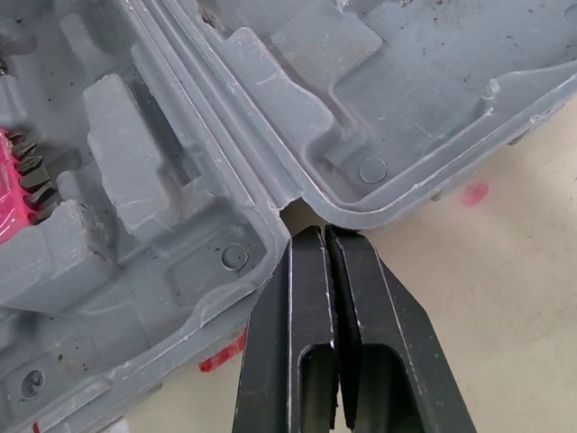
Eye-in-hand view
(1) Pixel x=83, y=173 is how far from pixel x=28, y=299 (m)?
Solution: Best guess: 0.044 m.
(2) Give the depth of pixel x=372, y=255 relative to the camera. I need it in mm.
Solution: Somewhere near 79 mm.
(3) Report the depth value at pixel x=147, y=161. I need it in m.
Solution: Roughly 0.109 m.
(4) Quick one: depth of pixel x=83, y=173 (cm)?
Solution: Its depth is about 12.3 cm.
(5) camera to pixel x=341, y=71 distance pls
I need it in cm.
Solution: 11.4 cm or so.
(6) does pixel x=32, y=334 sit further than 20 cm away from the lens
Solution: no
